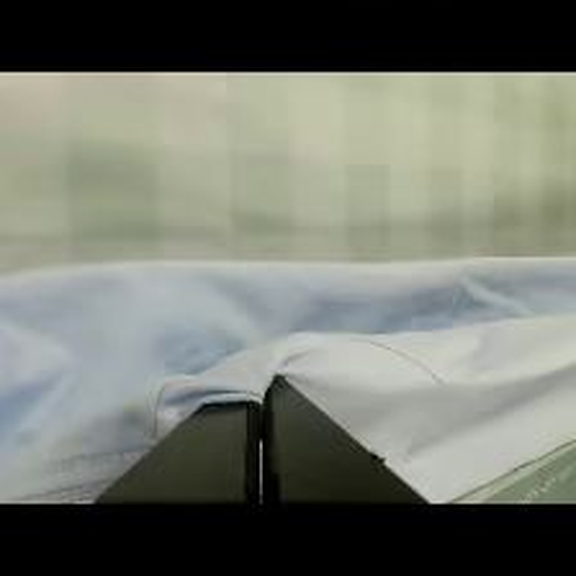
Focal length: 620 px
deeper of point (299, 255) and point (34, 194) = point (299, 255)
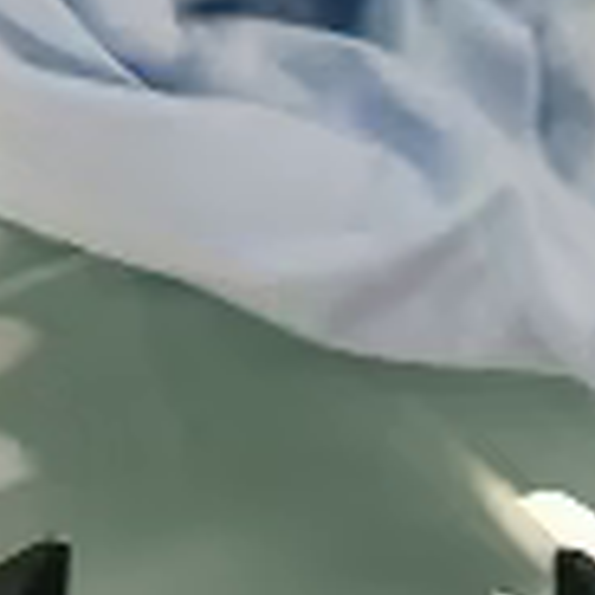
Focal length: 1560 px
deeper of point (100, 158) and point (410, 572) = point (410, 572)
